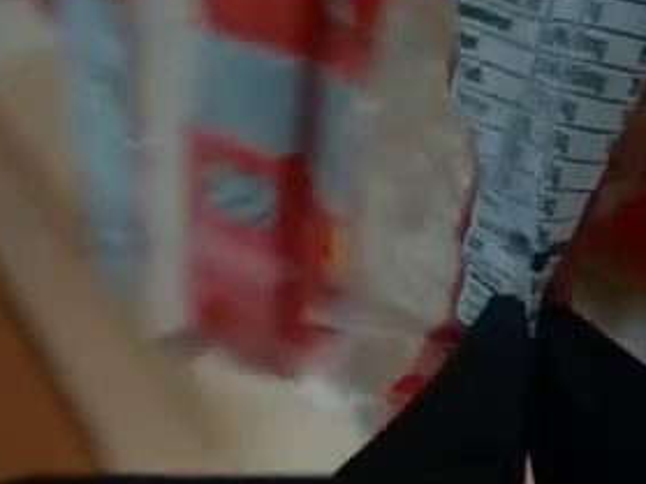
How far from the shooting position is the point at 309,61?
0.627 ft

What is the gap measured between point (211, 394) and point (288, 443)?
4.2cm

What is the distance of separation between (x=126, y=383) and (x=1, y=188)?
10.8 centimetres

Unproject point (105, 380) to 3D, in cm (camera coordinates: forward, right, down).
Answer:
(37.2, -9.7, 6.3)

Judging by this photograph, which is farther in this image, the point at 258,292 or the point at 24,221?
the point at 24,221

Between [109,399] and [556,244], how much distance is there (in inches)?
12.27

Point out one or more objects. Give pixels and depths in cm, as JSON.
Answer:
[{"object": "white nutrition panel", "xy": [517, 223], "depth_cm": 10.4}]

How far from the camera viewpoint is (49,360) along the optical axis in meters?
0.404

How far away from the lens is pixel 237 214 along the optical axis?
0.741 ft

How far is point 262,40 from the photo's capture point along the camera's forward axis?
0.637ft

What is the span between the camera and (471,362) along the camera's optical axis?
8.0 cm

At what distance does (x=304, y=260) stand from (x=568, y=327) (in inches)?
5.60

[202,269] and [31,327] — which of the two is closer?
[202,269]

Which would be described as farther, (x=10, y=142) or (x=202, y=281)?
(x=10, y=142)

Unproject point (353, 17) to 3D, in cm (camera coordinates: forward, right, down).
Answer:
(18.3, 0.8, -5.5)

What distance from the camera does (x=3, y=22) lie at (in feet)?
1.082

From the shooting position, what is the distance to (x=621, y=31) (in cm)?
9.3

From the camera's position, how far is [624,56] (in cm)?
9.4
